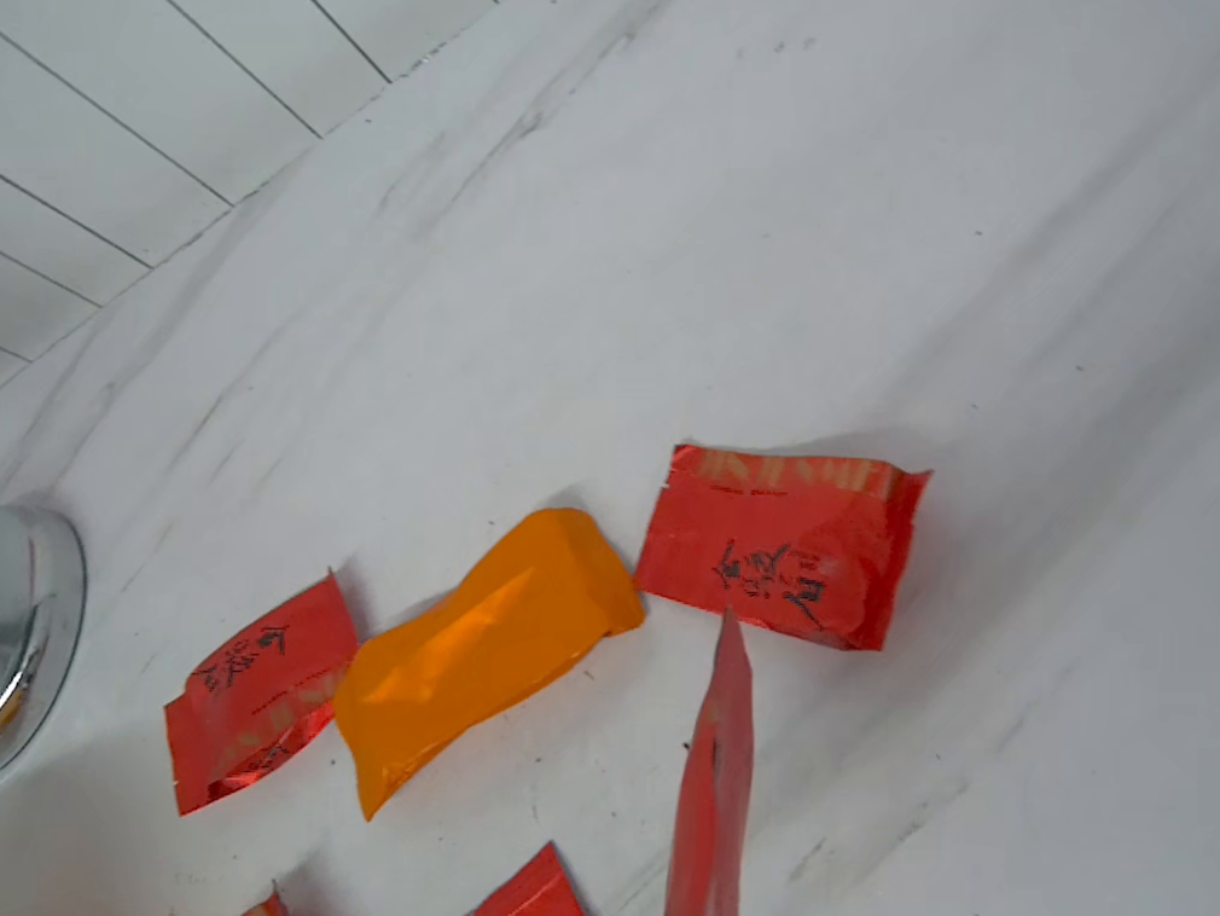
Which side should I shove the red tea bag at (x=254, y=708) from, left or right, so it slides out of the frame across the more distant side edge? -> left
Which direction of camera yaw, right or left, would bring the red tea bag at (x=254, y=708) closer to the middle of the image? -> left
